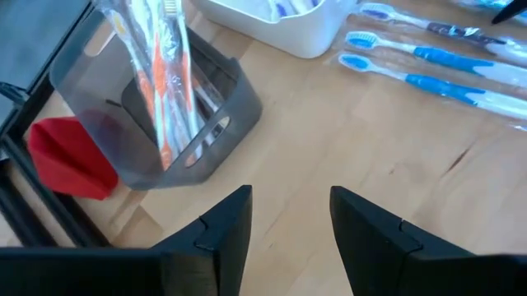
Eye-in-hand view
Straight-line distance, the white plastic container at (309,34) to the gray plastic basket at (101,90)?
0.263 meters

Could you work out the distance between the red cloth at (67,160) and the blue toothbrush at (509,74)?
0.429 meters

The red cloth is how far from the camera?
0.283 meters

